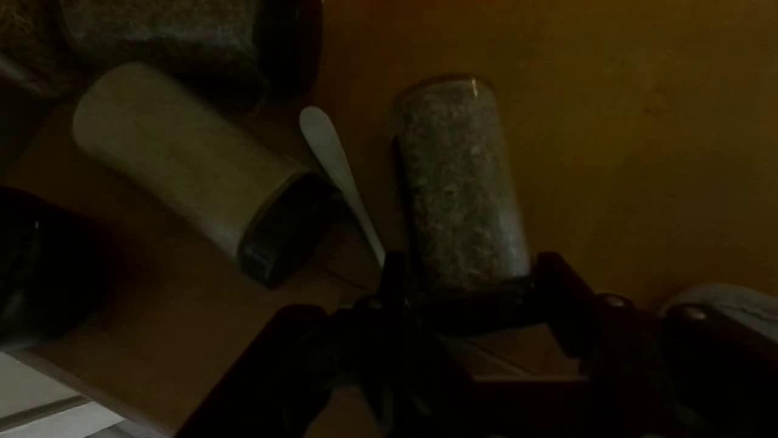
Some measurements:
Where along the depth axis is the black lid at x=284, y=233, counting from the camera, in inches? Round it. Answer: 6in
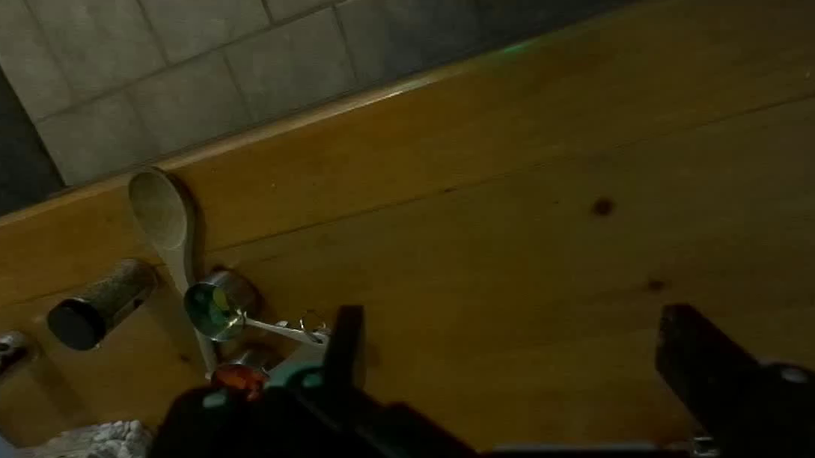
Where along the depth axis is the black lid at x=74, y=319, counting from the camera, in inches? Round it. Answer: 19in
